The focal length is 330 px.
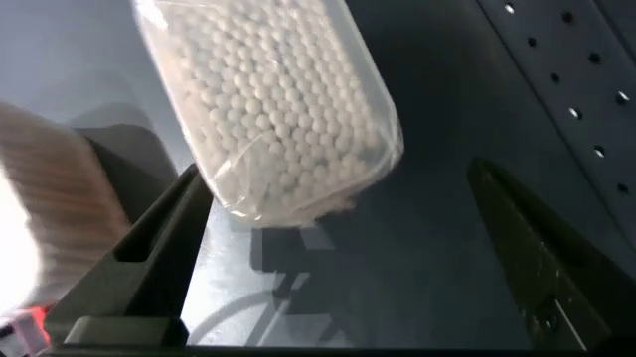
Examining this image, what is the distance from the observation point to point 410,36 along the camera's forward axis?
200 mm

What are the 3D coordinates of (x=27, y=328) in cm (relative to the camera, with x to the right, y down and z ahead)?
(-13.7, 7.1, 15.3)

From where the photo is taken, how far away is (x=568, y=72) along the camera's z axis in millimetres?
179

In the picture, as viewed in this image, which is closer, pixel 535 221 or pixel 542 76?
pixel 535 221

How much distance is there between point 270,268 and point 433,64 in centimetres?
15.1

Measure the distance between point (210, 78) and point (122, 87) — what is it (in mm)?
113

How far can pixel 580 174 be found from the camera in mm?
199

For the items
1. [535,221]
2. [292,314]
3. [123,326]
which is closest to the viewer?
[123,326]

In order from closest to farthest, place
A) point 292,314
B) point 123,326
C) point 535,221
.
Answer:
1. point 123,326
2. point 535,221
3. point 292,314

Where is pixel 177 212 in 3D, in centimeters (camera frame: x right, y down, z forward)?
(-4.0, 1.0, 9.3)

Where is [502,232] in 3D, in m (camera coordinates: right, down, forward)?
(0.057, 0.017, 0.101)

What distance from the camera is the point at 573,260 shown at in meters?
0.080

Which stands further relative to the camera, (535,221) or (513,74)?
(513,74)

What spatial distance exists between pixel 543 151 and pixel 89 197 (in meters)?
0.247

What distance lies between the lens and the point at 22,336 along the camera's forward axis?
152mm

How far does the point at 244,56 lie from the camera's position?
0.347 feet

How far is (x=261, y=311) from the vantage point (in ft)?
0.551

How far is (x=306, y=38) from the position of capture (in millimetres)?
110

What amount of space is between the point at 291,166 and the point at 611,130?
0.181 metres

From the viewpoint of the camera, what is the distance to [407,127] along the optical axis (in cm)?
19.0

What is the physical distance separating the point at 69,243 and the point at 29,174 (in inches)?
1.09

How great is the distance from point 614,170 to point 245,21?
0.209m

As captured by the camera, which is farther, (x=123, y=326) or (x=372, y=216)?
(x=372, y=216)
